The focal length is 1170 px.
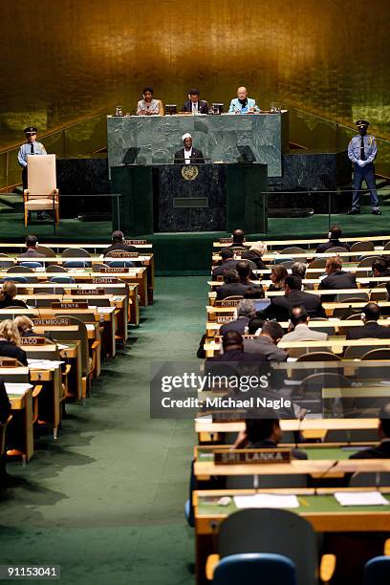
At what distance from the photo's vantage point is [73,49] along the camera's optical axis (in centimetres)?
2520

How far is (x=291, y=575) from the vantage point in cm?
522

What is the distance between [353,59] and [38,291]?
1312cm

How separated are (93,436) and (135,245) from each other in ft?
25.8

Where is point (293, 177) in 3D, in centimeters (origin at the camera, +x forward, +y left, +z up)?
(2205, -186, 217)

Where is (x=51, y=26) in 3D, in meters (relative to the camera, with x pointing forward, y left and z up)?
(25.08, 3.08, 5.70)

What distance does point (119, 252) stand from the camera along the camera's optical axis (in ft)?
54.0

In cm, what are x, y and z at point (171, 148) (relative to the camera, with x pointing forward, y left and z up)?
(2059, 41, 253)

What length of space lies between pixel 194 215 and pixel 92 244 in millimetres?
1778

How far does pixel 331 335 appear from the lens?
11328 mm

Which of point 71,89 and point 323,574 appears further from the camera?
point 71,89

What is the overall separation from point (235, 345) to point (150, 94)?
39.5 ft

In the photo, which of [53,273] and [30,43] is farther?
[30,43]

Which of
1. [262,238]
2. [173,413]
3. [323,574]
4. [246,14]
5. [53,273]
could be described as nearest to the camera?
[323,574]

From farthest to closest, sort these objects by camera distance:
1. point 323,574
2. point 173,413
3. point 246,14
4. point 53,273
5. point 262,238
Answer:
point 246,14 → point 262,238 → point 53,273 → point 173,413 → point 323,574

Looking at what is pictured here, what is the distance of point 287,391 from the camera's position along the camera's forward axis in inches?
342

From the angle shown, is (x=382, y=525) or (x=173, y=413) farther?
(x=173, y=413)

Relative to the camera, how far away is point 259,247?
1572 cm

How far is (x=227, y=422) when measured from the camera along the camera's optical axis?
782 cm

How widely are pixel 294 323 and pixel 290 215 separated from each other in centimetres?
1134

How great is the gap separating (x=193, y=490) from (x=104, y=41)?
63.6 feet

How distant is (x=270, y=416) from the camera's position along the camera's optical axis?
24.0 ft

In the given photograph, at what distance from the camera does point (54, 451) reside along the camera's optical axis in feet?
32.6
